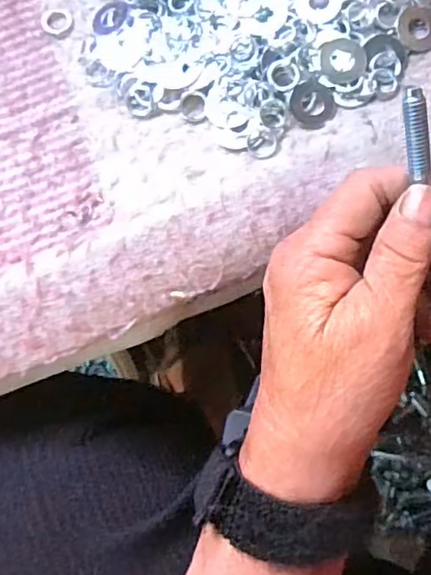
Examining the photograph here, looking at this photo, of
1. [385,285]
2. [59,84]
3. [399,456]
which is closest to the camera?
[385,285]

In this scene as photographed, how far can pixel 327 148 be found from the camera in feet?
0.796

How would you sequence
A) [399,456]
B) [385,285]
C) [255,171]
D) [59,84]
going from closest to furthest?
[385,285] < [255,171] < [59,84] < [399,456]

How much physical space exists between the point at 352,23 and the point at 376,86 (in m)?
0.033

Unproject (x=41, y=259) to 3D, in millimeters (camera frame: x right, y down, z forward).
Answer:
(-73, -13, 250)

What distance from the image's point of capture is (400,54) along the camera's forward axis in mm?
245

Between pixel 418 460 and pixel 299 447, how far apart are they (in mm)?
491

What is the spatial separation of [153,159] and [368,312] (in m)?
0.126

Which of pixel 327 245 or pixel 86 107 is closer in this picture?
pixel 327 245

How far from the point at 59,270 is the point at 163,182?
5.7 centimetres

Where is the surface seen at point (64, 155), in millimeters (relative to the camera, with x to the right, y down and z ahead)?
(-69, -62, 264)

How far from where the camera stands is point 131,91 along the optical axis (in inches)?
10.20

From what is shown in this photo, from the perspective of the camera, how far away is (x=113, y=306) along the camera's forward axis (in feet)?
0.819

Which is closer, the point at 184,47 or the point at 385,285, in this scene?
the point at 385,285

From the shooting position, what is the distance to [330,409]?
190mm

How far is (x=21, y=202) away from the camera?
262 mm

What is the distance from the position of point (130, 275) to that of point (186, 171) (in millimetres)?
52

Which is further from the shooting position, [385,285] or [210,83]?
[210,83]

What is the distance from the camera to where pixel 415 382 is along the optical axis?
0.607 meters

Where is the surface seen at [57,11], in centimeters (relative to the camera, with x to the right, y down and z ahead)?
(-7.8, -13.7, 27.2)

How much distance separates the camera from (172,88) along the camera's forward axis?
0.257 metres

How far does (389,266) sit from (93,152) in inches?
5.81

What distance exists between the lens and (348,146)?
0.241m
